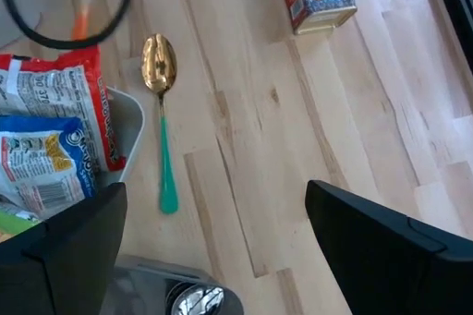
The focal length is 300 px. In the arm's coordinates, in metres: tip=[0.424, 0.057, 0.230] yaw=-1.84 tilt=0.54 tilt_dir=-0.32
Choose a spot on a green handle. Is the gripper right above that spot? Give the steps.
Green handle: at (162, 121)
Going straight down, the gripper lands at: (198, 200)
Gap right in the image ≈ -0.043 m
Gap up in the image ≈ 0.091 m
Image right, in the arm's axes = (cos(yaw), sin(yaw)) = (cos(-1.84), sin(-1.84)) = (-0.266, -0.964)
Image up, in the arm's axes = (-sin(yaw), cos(yaw)) = (0.964, -0.266)
Move = gap right * image right + gap up * image up = -0.043 * (-0.266, -0.964) + 0.091 * (0.964, -0.266) = (0.099, 0.017) m
New position = tip + move = (0.424, 0.057) + (0.099, 0.017) = (0.523, 0.074) m
Distance to move = sqrt(0.099^2 + 0.017^2) = 0.100 m
Lined up (within 0.02 m)? 0.100 >= 0.02, so no
